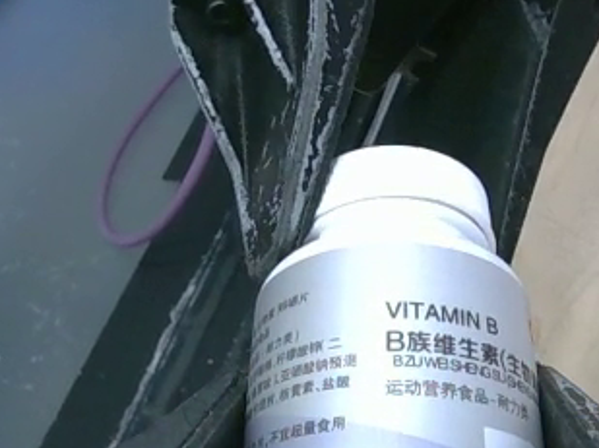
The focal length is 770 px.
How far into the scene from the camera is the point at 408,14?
16.2cm

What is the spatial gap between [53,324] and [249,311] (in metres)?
0.133

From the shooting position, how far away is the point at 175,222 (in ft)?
1.625

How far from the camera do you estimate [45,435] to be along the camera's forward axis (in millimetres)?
436

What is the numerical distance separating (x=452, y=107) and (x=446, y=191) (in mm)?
40

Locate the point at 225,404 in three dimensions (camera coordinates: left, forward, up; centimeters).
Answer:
(1.1, 12.0, -2.8)

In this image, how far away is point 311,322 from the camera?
11.6 cm

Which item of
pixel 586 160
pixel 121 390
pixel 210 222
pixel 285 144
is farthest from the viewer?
pixel 210 222

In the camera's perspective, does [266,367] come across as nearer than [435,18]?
Yes

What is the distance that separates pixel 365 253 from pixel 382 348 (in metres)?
0.017

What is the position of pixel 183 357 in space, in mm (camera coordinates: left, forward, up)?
(64, 430, -75)

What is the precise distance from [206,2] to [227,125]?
0.032m

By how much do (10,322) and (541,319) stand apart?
330mm

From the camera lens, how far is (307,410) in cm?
10.7

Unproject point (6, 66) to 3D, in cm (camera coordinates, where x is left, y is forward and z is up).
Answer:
(24.2, 68.7, 12.9)

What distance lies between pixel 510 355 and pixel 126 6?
61.2 centimetres

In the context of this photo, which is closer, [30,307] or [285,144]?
[285,144]

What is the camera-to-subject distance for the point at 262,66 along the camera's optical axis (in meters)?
0.174

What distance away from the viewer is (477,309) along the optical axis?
0.116 m

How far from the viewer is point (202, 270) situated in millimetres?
462

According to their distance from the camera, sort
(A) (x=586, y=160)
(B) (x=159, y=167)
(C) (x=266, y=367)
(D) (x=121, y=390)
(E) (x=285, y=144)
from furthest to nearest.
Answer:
(B) (x=159, y=167) > (D) (x=121, y=390) > (A) (x=586, y=160) > (E) (x=285, y=144) > (C) (x=266, y=367)

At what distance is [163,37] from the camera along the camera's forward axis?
62.0cm

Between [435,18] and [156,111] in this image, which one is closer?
[435,18]
